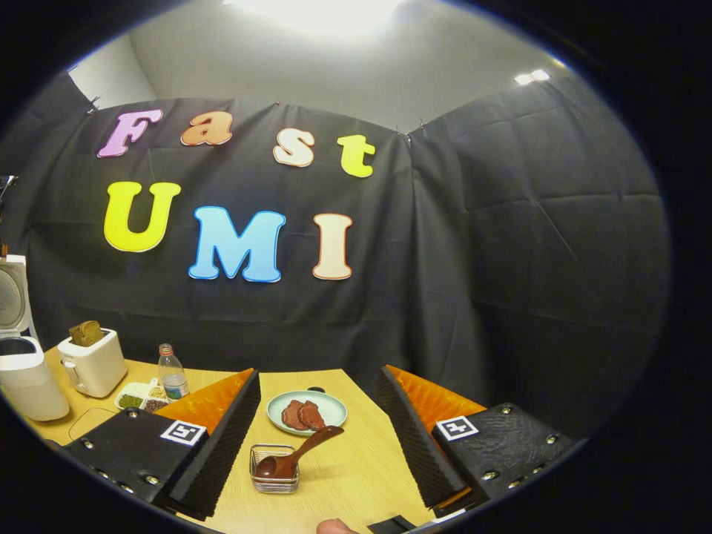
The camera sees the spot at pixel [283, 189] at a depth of 88.6 cm.
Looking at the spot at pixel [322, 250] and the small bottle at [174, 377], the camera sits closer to the small bottle at [174, 377].
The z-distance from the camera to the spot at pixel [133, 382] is 36.6 cm.
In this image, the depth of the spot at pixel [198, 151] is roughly 72.1 cm.
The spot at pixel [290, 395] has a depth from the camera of 52.4 cm.
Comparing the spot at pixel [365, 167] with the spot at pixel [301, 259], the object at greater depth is the spot at pixel [365, 167].
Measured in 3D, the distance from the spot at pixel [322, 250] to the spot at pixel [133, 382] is 86.3 cm.
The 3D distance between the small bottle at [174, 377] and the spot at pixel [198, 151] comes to 94.9 cm.
